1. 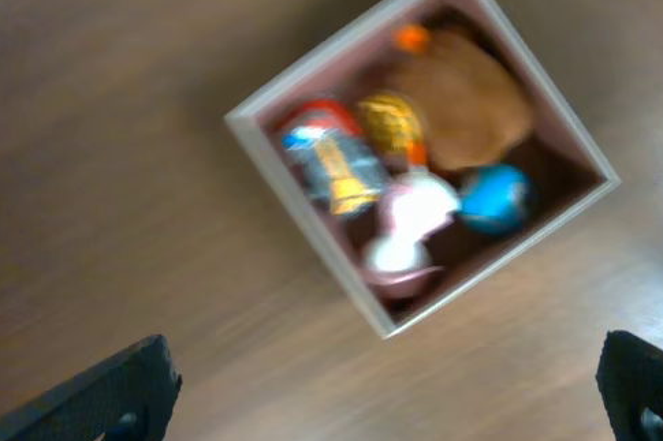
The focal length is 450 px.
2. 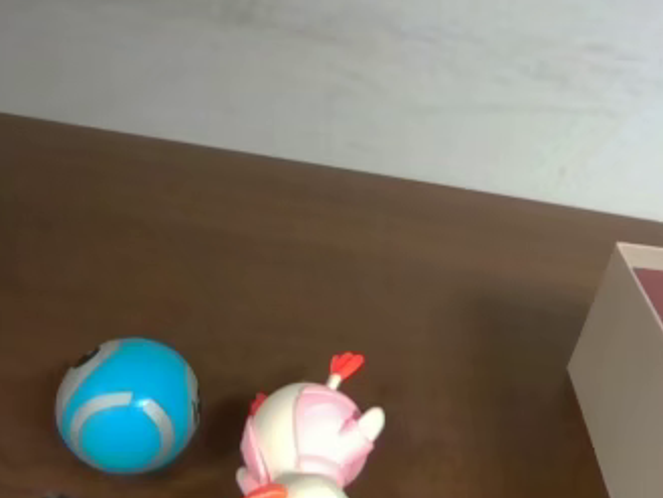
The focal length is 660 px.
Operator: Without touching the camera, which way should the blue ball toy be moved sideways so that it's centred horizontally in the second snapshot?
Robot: Right
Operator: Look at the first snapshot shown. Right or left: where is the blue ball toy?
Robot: Right
